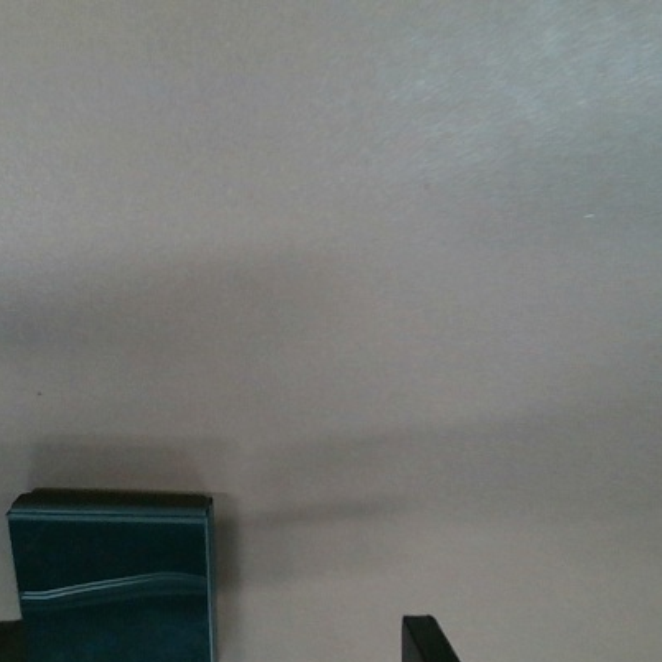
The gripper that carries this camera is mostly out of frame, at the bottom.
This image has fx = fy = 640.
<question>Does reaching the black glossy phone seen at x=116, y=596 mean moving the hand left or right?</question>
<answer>left</answer>
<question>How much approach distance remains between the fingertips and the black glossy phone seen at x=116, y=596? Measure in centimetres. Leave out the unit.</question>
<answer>5.5</answer>
